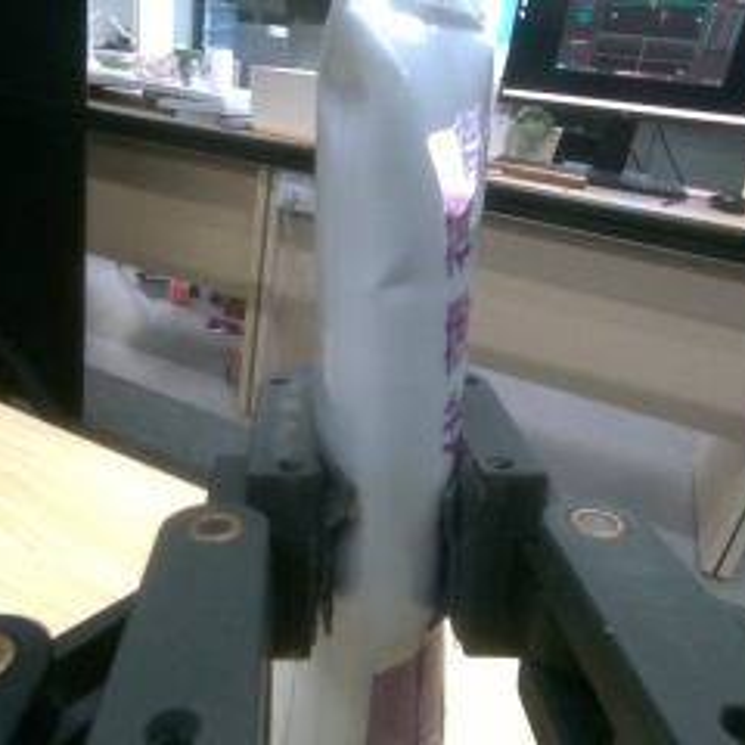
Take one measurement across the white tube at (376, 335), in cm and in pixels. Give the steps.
True span: about 1.7 cm
Opposite edges: (318, 335), (467, 335)
Apparent span = 467 - 318 = 149 px
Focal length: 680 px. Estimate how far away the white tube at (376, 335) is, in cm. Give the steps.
Depth = focal length * true span / apparent span = 680 * 1.7 / 149 = 7.8 cm
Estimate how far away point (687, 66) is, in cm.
145.4
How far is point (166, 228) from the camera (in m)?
1.748
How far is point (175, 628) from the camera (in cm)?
5.6
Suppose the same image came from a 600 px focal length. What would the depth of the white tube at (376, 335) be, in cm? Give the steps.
Depth = focal length * true span / apparent span = 600 * 1.7 / 149 = 6.8 cm
